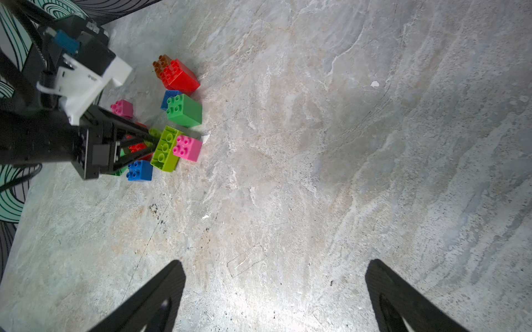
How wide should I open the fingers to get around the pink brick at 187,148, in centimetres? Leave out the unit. 3.6
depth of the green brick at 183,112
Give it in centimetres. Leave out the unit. 27.8
